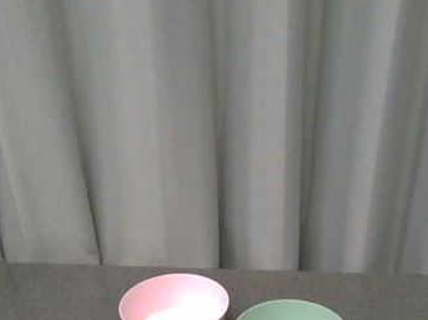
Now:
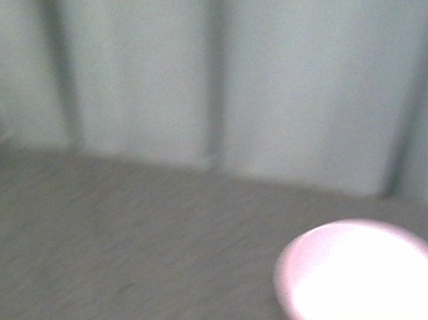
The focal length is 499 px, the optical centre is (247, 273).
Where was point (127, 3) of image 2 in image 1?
[27, 159]
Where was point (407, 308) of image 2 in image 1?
[210, 318]
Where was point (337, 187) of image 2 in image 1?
[183, 264]
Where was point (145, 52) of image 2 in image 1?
[41, 188]
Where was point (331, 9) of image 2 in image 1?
[146, 151]
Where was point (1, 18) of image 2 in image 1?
out of view
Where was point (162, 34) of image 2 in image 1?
[50, 175]
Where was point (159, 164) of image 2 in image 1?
[60, 264]
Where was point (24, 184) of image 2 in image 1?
out of view
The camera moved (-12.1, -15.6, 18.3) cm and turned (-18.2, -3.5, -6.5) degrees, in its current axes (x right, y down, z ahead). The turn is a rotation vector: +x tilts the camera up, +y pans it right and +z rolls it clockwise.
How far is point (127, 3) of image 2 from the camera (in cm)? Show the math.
Same point in image 1: (27, 159)
Lens distortion: too large to triangulate
Depth: about 37.3 cm
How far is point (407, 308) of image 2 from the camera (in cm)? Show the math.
Same point in image 1: (210, 318)
Lens distortion: small
With the camera's turn undone = (210, 318) rotated by (18.2, 3.5, 6.5) degrees = (244, 155)
Parallax in x = 244 - 407 = -163 px
Pixels from centre = 244 - 247 = -3 px
Depth = (focal length * move right - pixels from centre * move ahead) / parallax = (499 * (-12.1) - (-3) * 18.3) / (-163) = (-6037.9 - (-54.9)) / (-163) = -5983 / (-163) = 36.7 cm
